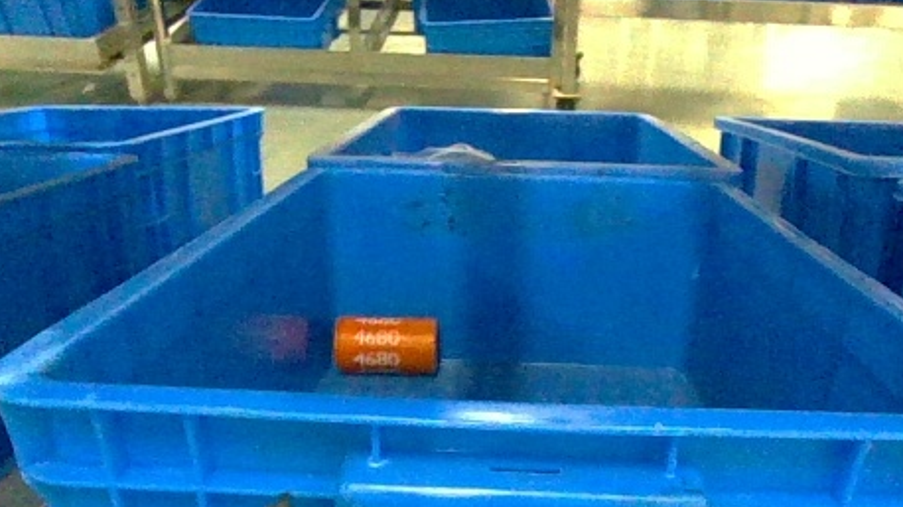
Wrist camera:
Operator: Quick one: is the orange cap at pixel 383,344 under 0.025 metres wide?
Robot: no
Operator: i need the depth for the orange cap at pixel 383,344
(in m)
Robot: Maybe 0.610 metres.
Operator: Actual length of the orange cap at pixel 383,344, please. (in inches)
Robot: It measures roughly 3.2 inches.
